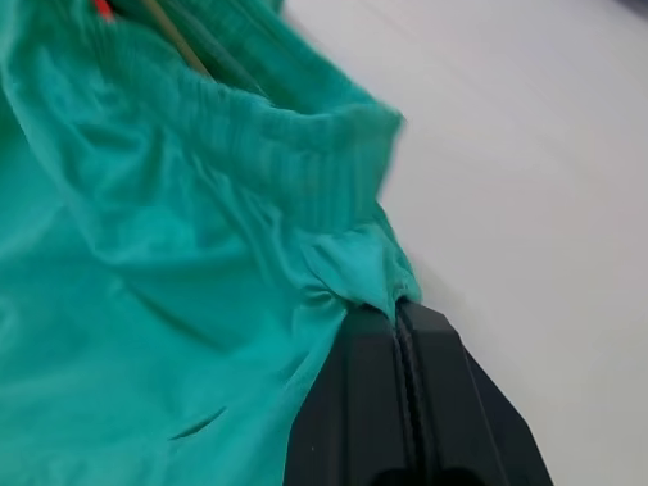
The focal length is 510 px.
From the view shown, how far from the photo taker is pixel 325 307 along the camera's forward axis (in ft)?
0.324

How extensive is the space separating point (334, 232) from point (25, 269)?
12.7 centimetres

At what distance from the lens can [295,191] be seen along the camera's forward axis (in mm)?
106

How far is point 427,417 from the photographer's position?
63 mm

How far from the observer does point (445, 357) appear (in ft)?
0.234

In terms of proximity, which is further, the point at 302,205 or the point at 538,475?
the point at 302,205

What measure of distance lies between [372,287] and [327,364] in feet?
0.067

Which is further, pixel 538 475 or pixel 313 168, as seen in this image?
pixel 313 168

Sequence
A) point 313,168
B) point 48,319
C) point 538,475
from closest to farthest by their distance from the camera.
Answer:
point 538,475
point 313,168
point 48,319

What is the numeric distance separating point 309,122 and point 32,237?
12.8 centimetres

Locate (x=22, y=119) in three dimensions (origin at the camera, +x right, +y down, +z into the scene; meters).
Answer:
(-0.108, -0.044, 0.186)

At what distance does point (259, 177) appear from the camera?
0.114m

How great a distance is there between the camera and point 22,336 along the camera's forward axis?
0.543ft

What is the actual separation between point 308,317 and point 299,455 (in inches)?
1.73

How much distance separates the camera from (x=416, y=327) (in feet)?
0.252

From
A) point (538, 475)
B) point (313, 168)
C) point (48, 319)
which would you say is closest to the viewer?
point (538, 475)

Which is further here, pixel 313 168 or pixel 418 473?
pixel 313 168

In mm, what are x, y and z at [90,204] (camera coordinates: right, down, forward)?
(-76, -12, 167)

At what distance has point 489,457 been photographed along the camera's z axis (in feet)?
0.192

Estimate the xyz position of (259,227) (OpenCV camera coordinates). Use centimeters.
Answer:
(-1.5, -0.3, 11.9)

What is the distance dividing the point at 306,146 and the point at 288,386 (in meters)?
0.047

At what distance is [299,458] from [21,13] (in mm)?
204

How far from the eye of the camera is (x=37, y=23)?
19.3 centimetres
